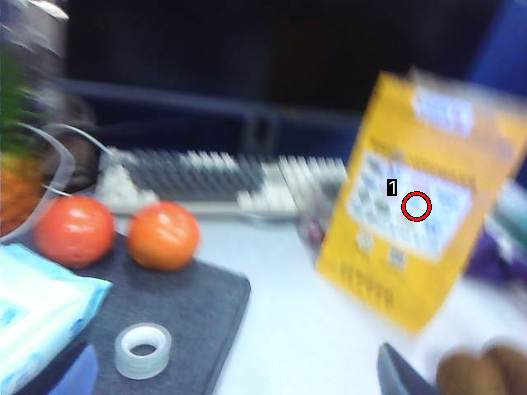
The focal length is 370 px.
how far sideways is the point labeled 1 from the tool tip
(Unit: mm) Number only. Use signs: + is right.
+161
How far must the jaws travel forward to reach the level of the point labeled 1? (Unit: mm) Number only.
279
